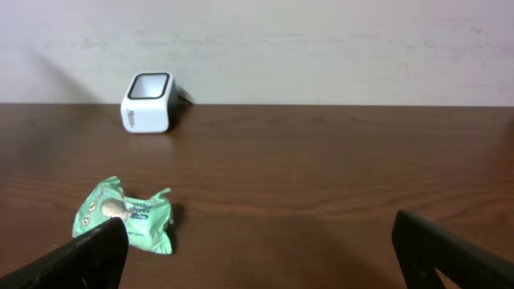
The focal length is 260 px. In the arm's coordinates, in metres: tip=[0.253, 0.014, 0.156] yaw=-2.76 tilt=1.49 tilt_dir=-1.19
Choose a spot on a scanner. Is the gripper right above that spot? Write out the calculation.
Scanner: pixel (147, 102)
Spot straight below the gripper: below the picture
Offset right in the picture ≈ -0.200 m
Offset up in the picture ≈ 0.386 m
Picture right, in the arm's axes = (cos(yaw), sin(yaw)) = (cos(-2.76), sin(-2.76)) = (-0.928, -0.372)
Picture up, in the arm's axes = (-sin(yaw), cos(yaw)) = (0.372, -0.928)
Move = offset right × picture right + offset up × picture up = -0.200 × (-0.928, -0.372) + 0.386 × (0.372, -0.928) = (0.329, -0.284) m
New position = tip + move = (0.253, 0.014) + (0.329, -0.284) = (0.582, -0.270) m
Length of the move = √(0.329² + (-0.284)²) = 0.435 m
Lined up (within 0.02 m)? 0.435 ≥ 0.02, so no
